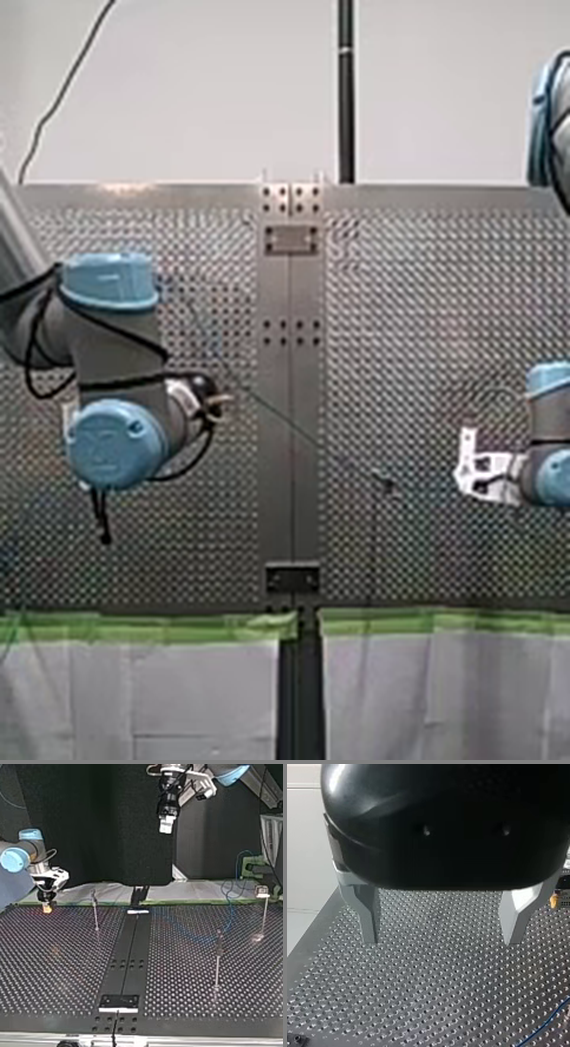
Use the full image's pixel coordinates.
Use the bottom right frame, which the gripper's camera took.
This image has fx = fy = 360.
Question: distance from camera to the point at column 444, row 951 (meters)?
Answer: The depth is 0.715 meters.

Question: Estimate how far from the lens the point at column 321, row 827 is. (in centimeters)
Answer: About 164.3 centimeters from the camera.

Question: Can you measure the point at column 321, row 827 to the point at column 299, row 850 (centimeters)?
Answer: I get 19.4 centimeters.

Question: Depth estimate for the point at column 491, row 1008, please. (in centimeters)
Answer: The depth is 60.0 centimeters.

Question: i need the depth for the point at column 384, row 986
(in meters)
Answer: Approximately 0.646 meters.

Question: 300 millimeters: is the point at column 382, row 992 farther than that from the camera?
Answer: Yes

